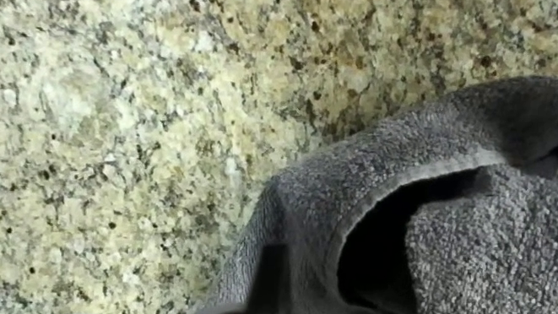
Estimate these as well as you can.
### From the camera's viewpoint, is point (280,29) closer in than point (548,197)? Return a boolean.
false

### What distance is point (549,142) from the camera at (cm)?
26.6 centimetres

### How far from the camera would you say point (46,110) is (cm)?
46.1 centimetres

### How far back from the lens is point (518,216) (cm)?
24.5 centimetres

